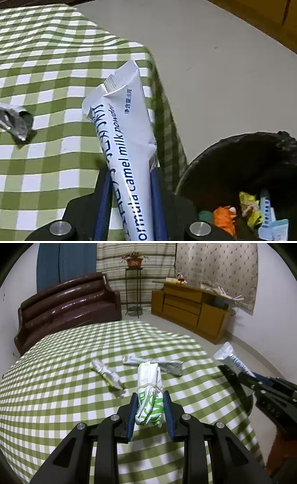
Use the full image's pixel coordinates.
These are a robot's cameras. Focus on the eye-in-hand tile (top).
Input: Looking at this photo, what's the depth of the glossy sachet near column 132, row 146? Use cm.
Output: About 12.0 cm.
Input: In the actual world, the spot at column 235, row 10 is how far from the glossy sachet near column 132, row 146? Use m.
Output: 1.667 m or so.
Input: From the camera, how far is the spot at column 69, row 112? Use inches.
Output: 8.0 in from the camera.
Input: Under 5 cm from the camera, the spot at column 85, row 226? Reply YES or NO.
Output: NO
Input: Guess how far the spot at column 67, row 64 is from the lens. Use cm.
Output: 25.1 cm from the camera.
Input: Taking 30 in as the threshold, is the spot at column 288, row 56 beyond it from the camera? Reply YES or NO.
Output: YES
